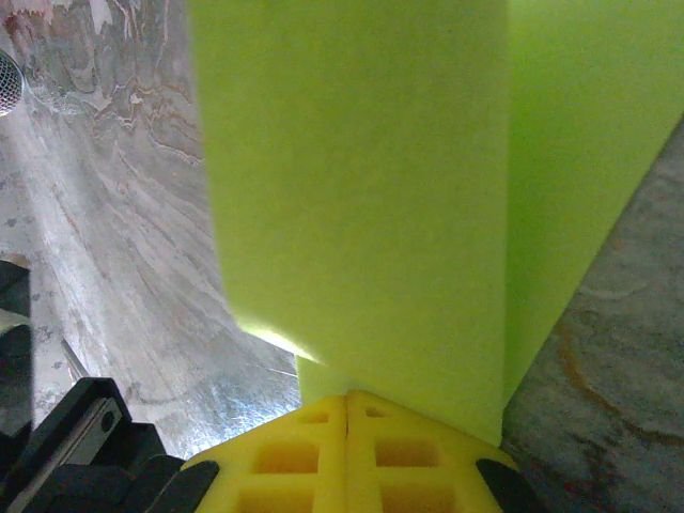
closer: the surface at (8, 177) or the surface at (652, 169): surface at (652, 169)
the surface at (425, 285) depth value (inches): 3
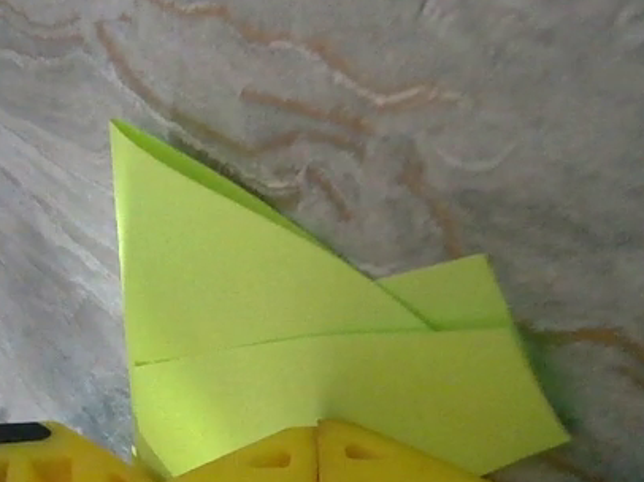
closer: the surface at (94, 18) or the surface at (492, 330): surface at (492, 330)
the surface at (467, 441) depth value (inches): 3
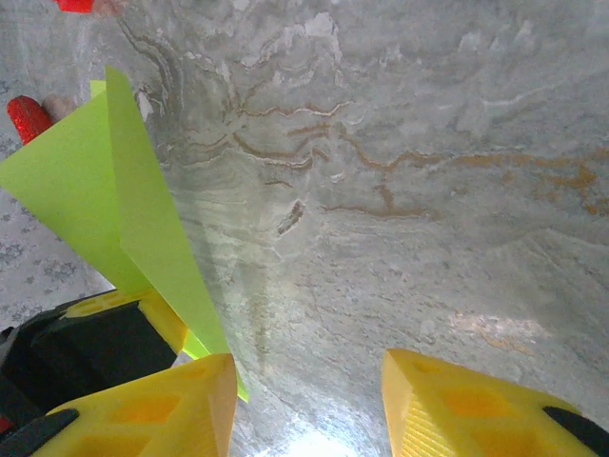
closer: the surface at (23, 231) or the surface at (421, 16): surface at (421, 16)
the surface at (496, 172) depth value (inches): 4
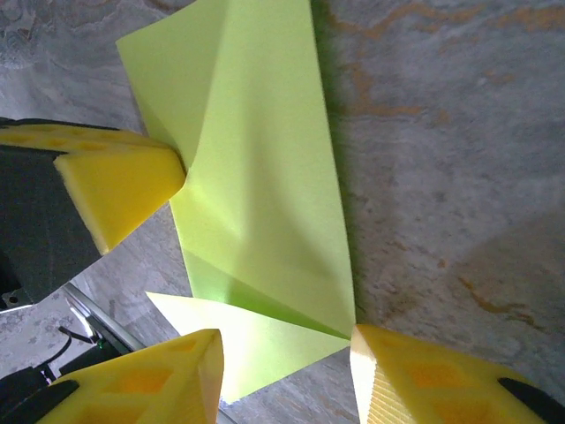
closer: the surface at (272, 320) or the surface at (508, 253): surface at (508, 253)
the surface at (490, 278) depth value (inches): 3
